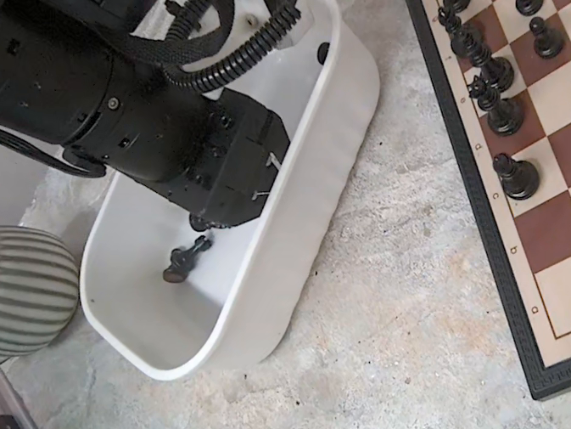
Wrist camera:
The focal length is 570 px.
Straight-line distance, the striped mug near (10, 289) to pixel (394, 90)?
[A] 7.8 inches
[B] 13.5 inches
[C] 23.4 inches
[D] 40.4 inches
B

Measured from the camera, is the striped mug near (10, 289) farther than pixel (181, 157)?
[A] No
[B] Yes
B

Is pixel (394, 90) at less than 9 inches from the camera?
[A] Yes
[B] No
B

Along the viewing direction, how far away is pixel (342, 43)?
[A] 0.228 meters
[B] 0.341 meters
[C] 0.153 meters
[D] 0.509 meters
B

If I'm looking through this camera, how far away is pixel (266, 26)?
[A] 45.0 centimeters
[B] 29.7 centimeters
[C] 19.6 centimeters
B

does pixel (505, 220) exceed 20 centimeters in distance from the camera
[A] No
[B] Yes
B

